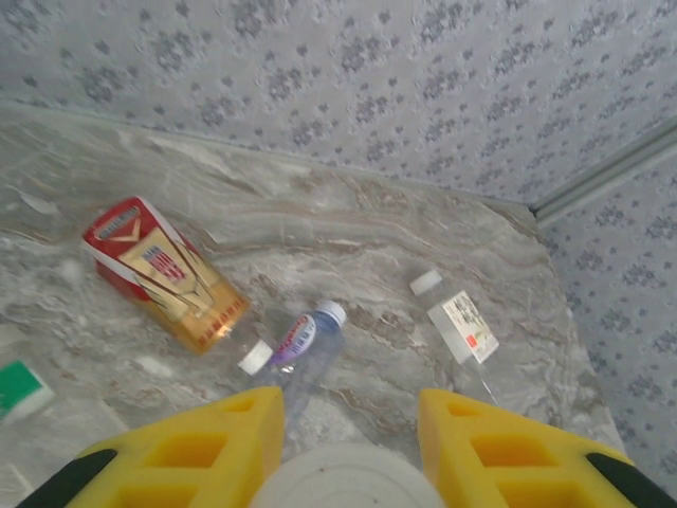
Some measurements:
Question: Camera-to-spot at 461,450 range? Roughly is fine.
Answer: Approx. 0.06 m

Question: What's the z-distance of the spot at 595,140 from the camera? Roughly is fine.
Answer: Approx. 0.66 m

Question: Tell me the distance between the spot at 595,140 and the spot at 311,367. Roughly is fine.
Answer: Approx. 0.58 m

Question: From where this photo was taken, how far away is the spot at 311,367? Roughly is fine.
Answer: Approx. 0.43 m

